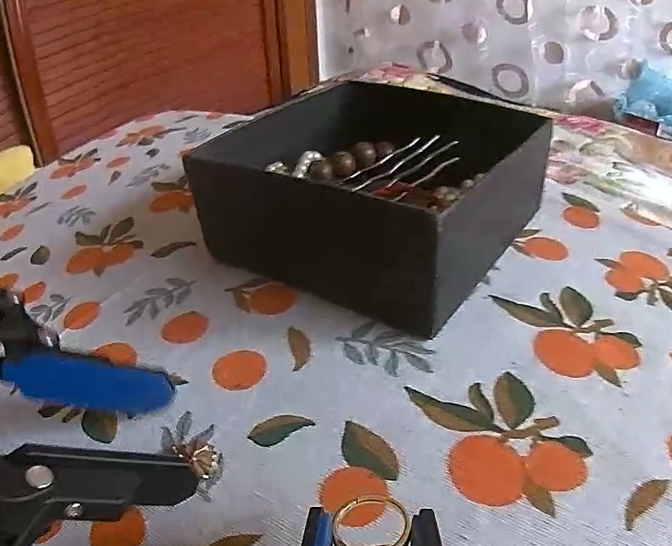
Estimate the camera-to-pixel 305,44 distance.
around 2.25 m

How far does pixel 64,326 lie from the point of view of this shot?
around 0.23 m

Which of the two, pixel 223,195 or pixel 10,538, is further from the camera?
pixel 223,195

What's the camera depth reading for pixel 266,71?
around 1.37 m

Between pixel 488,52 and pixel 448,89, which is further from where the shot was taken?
pixel 488,52

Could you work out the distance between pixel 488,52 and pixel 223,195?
around 2.05 m

